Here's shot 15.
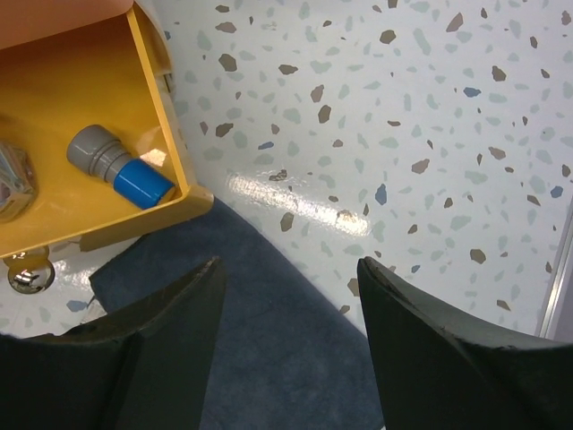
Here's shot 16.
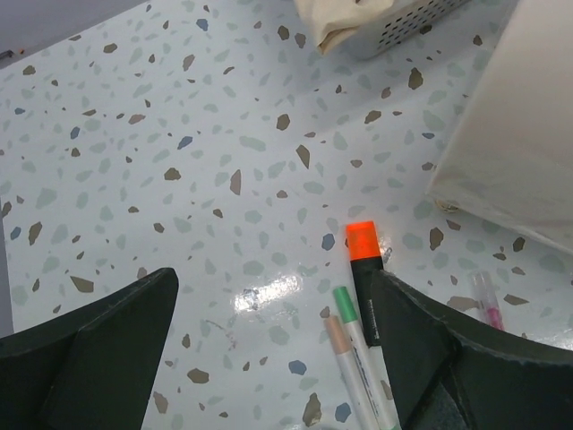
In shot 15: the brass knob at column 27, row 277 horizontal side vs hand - Left.
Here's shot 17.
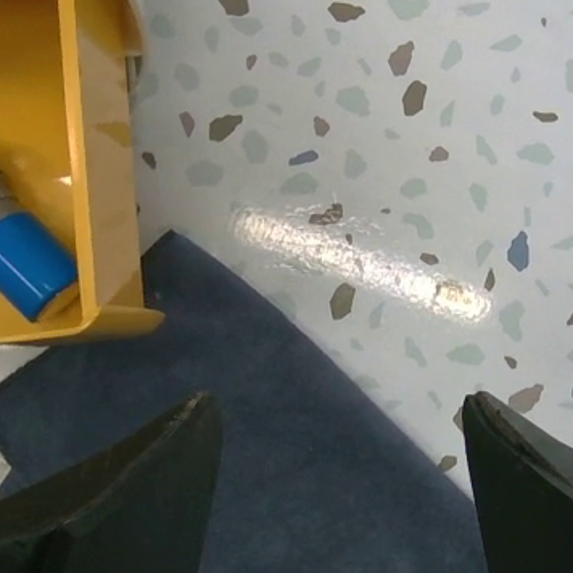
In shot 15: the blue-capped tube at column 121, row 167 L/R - Left.
